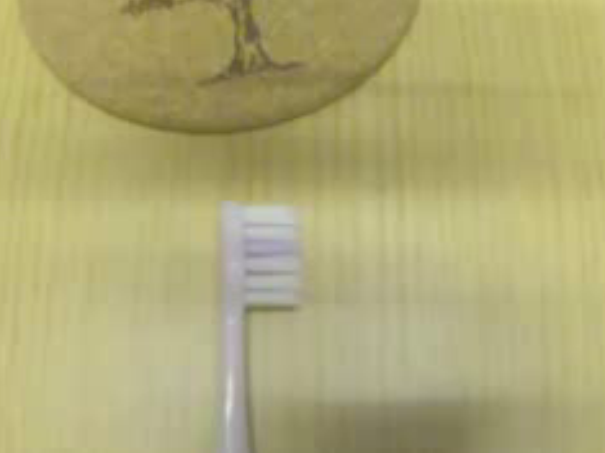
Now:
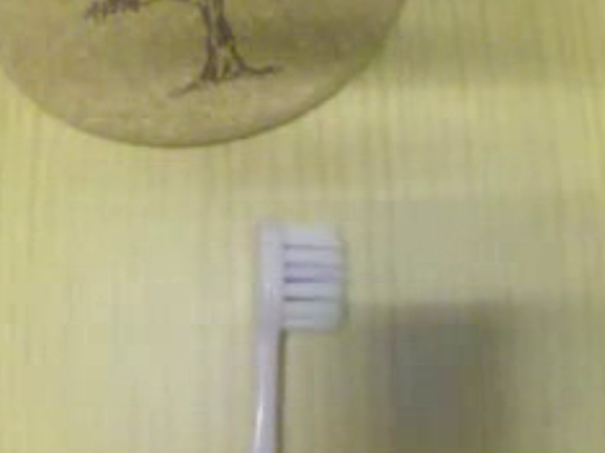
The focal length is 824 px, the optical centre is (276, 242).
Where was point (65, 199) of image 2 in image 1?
[92, 176]
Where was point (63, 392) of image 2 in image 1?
[78, 357]
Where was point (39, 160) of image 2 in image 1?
[70, 141]
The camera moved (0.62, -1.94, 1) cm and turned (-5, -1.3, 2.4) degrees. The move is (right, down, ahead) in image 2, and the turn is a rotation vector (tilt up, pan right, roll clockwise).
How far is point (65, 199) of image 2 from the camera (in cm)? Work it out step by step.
Same point in image 1: (92, 176)
Lens distortion: too large to triangulate
Depth by eye ~ 16.2 cm
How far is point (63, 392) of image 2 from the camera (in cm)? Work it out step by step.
Same point in image 1: (78, 357)
Lens distortion: too large to triangulate
Depth by eye ~ 15.5 cm
